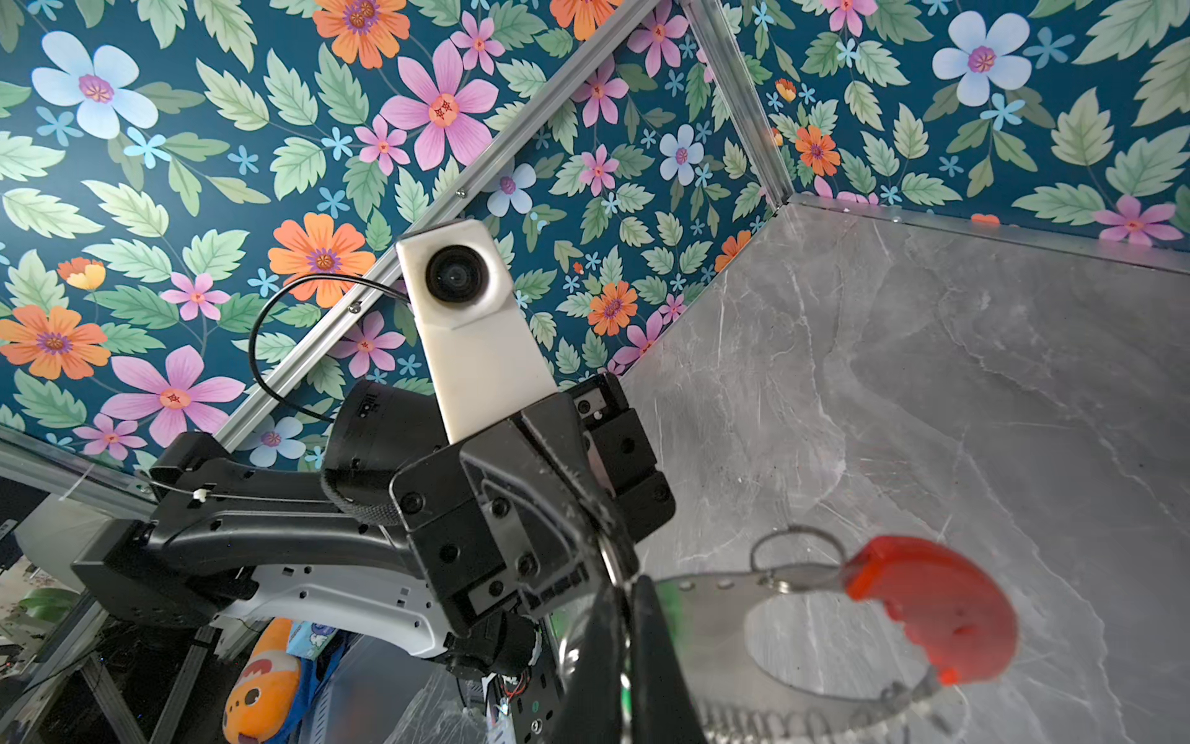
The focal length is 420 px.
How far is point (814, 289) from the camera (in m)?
0.613
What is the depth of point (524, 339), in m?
0.174
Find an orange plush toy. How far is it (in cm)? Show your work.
Location: (262, 695)
Opposite edges: (241, 672), (294, 699)
Size in the image = √((294 - 241)² + (699 - 672)²) = 59 px
Actual size ≈ 10.5 cm
Distance from the camera = focal length · actual size / size in the image = 420 · 10.5 / 59 = 74.7 cm
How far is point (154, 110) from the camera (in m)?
0.462
